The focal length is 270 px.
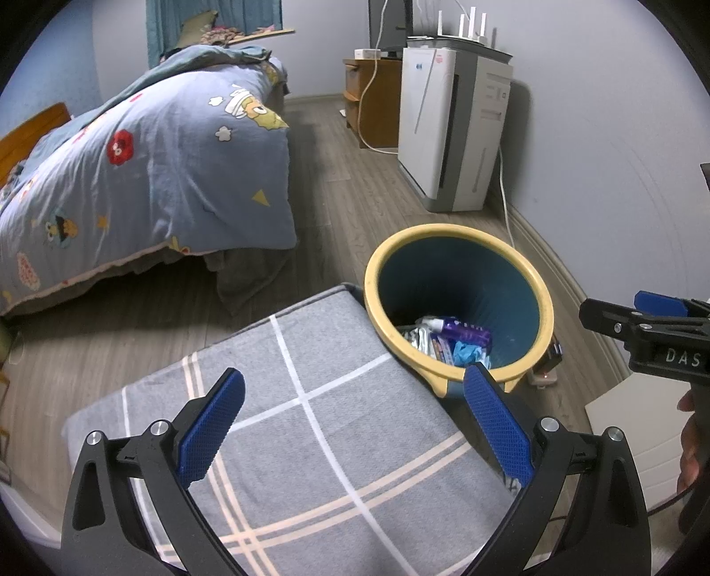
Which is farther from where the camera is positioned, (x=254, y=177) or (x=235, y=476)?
(x=254, y=177)

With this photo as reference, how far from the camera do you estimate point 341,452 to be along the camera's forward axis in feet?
0.767

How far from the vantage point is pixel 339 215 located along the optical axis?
877 mm

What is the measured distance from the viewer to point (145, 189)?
38.6 centimetres

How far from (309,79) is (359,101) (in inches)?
67.35

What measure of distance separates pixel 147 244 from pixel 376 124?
3.875 feet

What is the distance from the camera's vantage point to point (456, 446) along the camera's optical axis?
0.748 ft

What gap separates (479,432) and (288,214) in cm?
55.8

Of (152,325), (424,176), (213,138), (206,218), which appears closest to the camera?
(213,138)

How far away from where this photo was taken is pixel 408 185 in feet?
3.333

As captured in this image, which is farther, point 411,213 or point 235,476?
point 411,213

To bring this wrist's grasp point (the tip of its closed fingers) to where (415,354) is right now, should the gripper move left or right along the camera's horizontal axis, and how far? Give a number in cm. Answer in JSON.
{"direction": "right", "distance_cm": 6.1}

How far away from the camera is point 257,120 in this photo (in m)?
0.375

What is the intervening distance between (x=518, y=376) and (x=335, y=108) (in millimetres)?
2465

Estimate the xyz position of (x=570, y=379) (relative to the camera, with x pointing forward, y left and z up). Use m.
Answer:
(0.478, -0.515, -0.208)

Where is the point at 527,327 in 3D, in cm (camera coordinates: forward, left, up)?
(33.5, -24.8, -5.0)

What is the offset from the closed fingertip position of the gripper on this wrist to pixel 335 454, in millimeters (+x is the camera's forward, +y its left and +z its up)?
(102, 19, -124)

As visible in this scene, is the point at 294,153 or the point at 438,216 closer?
the point at 438,216

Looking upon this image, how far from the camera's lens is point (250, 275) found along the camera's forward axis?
62.9 cm

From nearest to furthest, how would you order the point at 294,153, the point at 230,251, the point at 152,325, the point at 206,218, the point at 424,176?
the point at 206,218 → the point at 230,251 → the point at 152,325 → the point at 424,176 → the point at 294,153

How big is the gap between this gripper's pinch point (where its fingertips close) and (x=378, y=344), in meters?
0.179

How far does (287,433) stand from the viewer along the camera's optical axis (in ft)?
0.808

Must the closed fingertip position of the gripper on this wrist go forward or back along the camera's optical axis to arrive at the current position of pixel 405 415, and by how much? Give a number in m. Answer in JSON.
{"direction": "forward", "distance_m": 0.124}

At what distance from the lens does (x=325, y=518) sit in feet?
0.622

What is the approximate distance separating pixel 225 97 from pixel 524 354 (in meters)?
0.635

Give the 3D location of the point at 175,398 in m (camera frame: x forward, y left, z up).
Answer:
(0.258, 0.215, -0.128)

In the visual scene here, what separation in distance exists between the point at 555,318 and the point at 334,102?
2.617 meters
